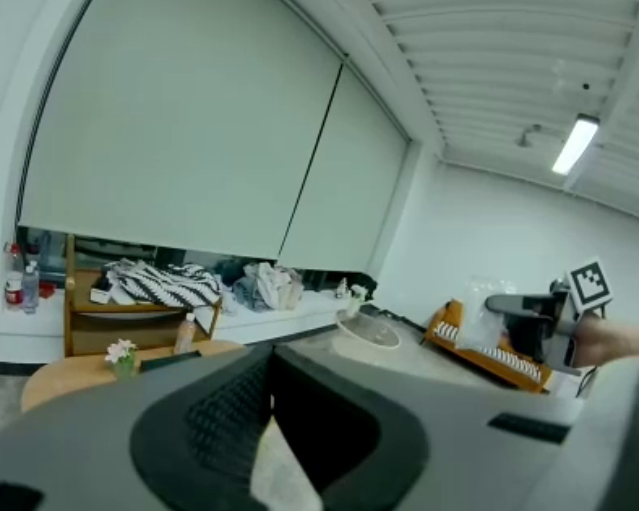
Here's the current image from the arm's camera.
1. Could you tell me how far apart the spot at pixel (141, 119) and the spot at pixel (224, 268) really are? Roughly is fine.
~1.4 meters.
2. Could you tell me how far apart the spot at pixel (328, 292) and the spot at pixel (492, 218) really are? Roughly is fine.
~2.9 meters.
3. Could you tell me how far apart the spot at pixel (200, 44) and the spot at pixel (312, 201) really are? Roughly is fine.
~1.4 meters.
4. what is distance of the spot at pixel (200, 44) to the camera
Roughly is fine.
~0.9 meters.
